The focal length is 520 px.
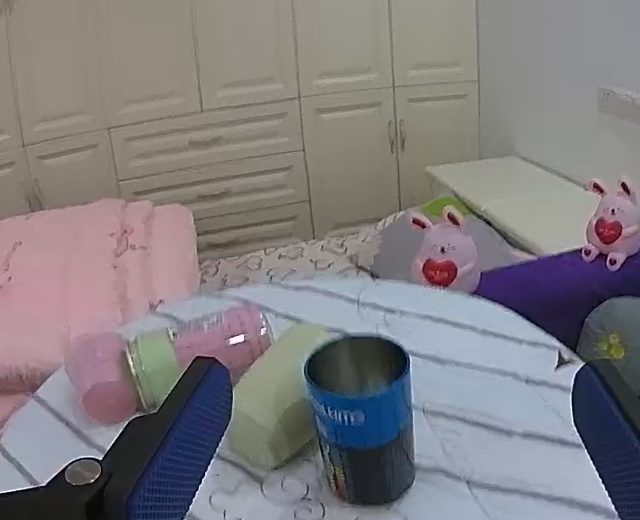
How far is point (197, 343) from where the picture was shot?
44.4 cm

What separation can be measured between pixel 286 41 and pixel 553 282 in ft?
4.928

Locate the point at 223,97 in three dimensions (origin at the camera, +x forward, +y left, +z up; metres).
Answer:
(1.963, 0.391, 0.628)

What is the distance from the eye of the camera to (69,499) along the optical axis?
0.239 feet

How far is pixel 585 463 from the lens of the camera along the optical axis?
32.5 cm

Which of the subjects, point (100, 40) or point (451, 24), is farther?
point (451, 24)

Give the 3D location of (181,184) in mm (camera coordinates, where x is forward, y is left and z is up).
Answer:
(2064, 566, 298)

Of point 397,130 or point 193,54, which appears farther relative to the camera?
point 397,130

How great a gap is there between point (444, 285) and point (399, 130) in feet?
4.795

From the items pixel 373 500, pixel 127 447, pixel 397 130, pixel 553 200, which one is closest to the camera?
pixel 127 447

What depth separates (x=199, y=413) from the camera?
10.3 centimetres

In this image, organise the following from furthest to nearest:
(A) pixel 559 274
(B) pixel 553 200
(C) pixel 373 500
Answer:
(B) pixel 553 200 → (A) pixel 559 274 → (C) pixel 373 500

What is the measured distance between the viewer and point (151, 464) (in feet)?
0.271

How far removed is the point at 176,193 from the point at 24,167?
685mm

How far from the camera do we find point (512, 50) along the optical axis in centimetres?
177.9

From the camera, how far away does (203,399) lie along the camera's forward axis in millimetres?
105

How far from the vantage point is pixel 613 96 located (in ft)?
4.200

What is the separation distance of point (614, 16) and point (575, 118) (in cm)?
38.6

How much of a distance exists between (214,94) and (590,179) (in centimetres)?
141.4

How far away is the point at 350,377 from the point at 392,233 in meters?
1.187

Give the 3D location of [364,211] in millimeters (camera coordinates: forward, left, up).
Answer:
(2247, -189, 208)

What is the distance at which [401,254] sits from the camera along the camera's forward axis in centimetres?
139.7

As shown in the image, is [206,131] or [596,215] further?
[206,131]
